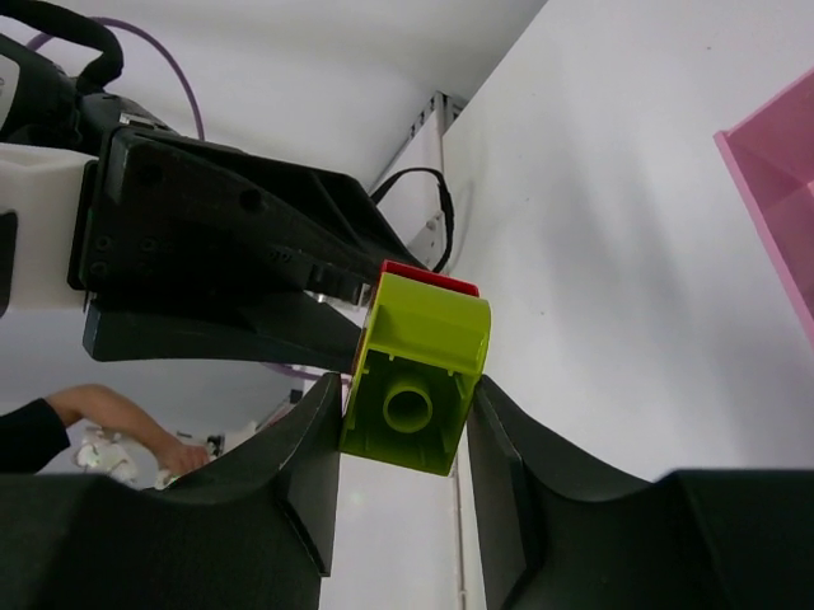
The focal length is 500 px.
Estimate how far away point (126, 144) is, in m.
0.153
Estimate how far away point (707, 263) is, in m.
0.309
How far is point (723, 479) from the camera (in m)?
0.033
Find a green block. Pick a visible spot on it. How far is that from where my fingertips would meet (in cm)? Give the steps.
Where the fingertips would meet: at (406, 384), depth ~ 14.9 cm
Green block: at (425, 343), depth ~ 13.0 cm
Forward = object depth - fingertip depth = 13.0 - 14.9 = -1.9 cm
Right of the fingertips ~ 0.5 cm
Down from the fingertips ~ -1.3 cm
Straight-line distance = sqrt(forward**2 + right**2 + down**2) = sqrt((-1.9)**2 + 0.5**2 + (-1.3)**2) = 2.4 cm
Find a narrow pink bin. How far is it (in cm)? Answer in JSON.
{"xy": [767, 151], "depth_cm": 24.3}
